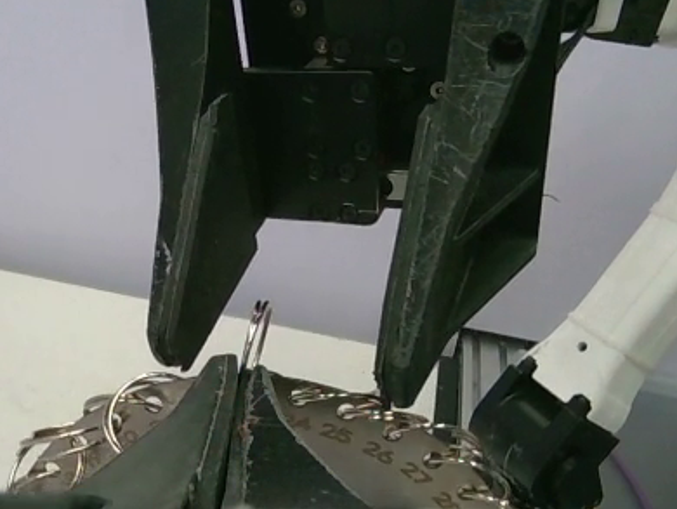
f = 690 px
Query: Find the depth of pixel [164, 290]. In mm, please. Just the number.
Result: 177
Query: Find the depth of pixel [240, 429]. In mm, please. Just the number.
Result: 100
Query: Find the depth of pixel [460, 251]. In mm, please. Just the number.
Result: 168
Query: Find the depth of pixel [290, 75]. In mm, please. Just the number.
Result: 197
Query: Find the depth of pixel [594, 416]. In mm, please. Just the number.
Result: 458
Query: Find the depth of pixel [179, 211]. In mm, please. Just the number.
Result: 181
